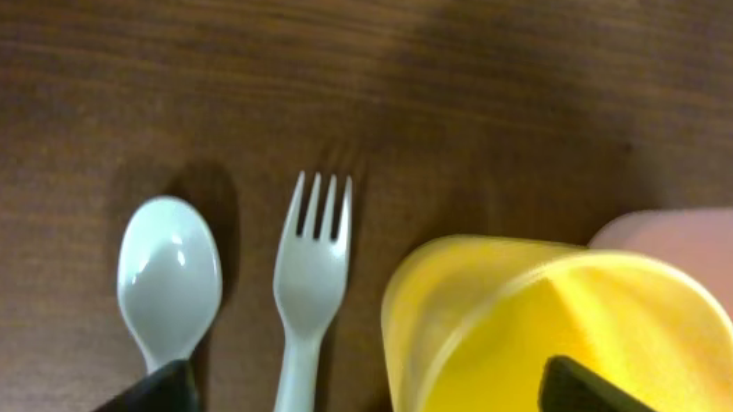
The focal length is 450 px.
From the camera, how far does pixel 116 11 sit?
0.492 feet

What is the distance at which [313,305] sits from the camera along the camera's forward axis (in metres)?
0.16

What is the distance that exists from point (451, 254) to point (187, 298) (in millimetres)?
89

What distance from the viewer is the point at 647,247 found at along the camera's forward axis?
14.7 cm

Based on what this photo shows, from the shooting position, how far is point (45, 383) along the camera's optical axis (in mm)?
157

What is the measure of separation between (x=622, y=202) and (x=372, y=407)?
0.425ft

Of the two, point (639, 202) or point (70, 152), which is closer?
point (70, 152)

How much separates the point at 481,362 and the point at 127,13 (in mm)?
170

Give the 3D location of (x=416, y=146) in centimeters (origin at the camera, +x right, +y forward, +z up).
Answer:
(1.9, 16.7, 2.2)

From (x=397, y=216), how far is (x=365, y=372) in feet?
0.20

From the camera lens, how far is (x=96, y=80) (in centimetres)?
15.1

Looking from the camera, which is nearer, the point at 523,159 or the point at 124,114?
the point at 124,114

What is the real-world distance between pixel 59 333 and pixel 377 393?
4.58 inches

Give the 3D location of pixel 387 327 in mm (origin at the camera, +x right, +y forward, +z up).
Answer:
(7, 153, -42)

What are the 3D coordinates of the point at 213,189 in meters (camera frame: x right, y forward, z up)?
(-0.053, 0.159, 0.005)

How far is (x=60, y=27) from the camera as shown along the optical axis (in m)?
0.15

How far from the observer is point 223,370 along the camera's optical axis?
0.540 feet

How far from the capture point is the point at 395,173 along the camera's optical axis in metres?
0.17

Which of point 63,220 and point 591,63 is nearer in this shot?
point 63,220

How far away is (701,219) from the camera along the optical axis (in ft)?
0.45

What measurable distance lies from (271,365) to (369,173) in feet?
0.26
